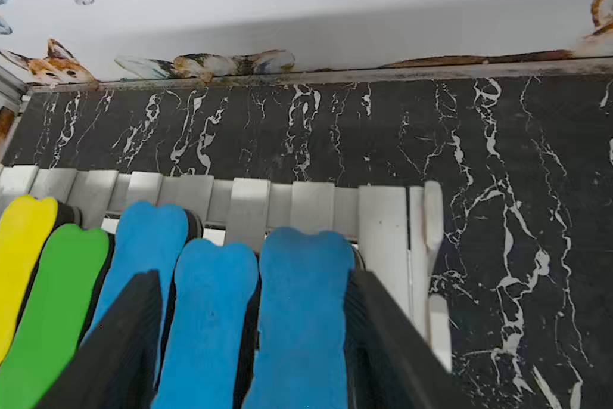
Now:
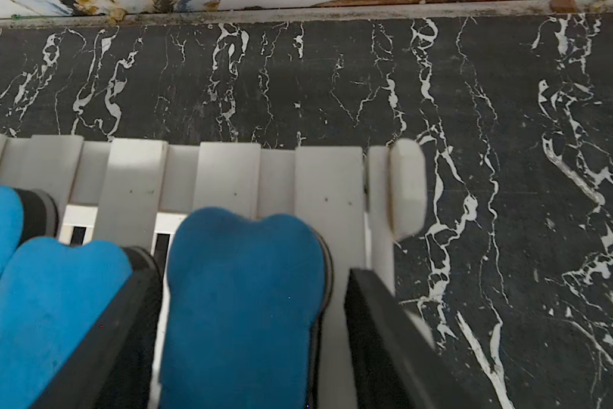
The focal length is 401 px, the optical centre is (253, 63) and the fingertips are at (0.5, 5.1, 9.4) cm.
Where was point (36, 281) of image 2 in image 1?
[199, 264]
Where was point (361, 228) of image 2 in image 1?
[403, 246]
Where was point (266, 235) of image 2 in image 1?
[319, 244]
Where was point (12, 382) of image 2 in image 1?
[188, 322]
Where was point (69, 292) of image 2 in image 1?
[219, 272]
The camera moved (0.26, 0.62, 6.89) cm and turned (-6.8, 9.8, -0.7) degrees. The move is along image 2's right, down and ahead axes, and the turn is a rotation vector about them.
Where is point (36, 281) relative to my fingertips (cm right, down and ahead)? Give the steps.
Same point in image 1: (199, 264)
Lens distortion: small
Without the rotation = (199, 264) rotated by (6.8, -9.8, 0.7) degrees = (129, 213)
Shift in x = 129 - 36 = 93 px
Pixels from centre = 129 - 253 = -124 px
Depth = (focal length * move right - pixels from centre * move ahead) / shift = (401 * 0.26 - (-124) * 6.89) / 93 = (104.26 - (-854.36)) / 93 = 958.62 / 93 = 10.3 cm
Right of the camera ≈ -5.6 cm
Down from the camera ≈ 5.2 cm
Offset = (right, down, depth) - fingertips = (-5.6, 5.2, 10.3) - (0.5, 5.1, 9.4) = (-6.1, 0.1, 0.9) cm
Would the fingertips close on that exact spot? no
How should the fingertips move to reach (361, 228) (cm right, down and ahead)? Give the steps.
Same point in image 1: (403, 246)
Lens distortion: small, but non-square pixels can throw off triangulation
Depth by eye ≈ 11.1 cm
Right of the camera ≈ 3.0 cm
Down from the camera ≈ 4.3 cm
Offset = (right, down, depth) - fingertips = (3.0, 4.3, 11.1) - (0.5, 5.1, 9.4) = (2.5, -0.8, 1.7) cm
Would the fingertips close on that exact spot? no
